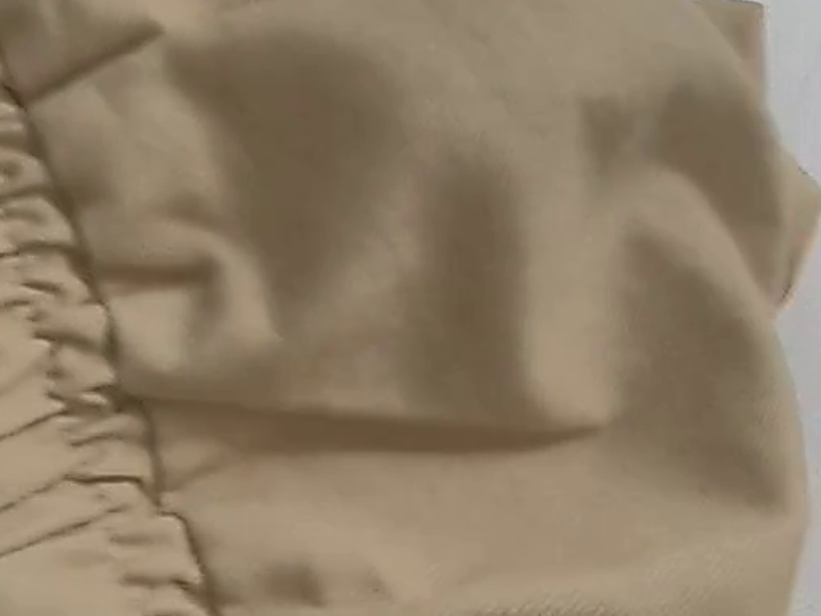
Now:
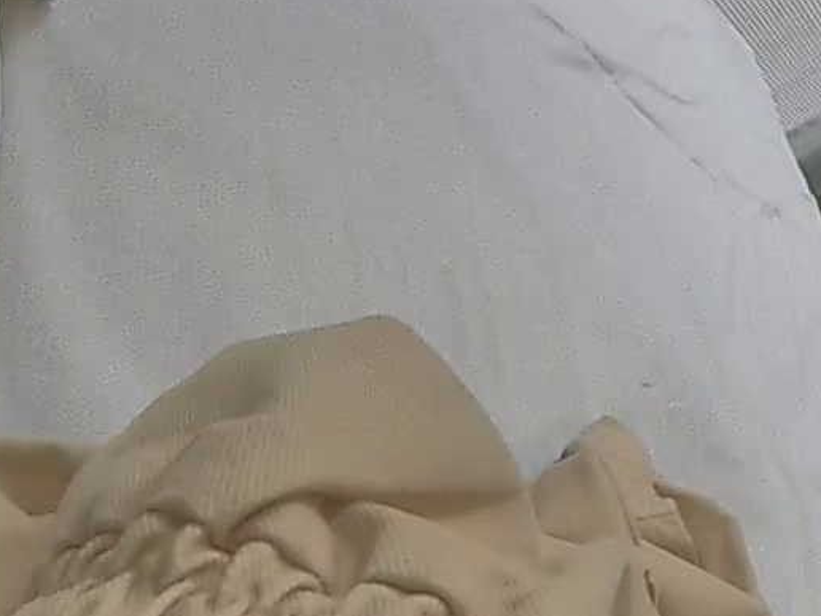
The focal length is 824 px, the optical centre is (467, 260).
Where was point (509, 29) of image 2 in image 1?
out of view
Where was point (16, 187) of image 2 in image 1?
out of view
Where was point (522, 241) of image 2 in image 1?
out of view
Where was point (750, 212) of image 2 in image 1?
out of view
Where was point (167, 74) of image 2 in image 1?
out of view
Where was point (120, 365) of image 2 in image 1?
out of view
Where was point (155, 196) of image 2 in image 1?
out of view
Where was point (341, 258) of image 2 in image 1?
out of view
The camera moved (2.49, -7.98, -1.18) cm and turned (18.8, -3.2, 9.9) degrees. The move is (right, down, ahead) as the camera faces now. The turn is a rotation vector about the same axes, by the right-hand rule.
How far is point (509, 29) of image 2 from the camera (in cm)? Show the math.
Same point in image 1: out of view, so can't triangulate
Estimated depth: about 56.3 cm
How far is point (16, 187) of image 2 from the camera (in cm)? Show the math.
Same point in image 1: out of view, so can't triangulate
Estimated depth: about 21.5 cm
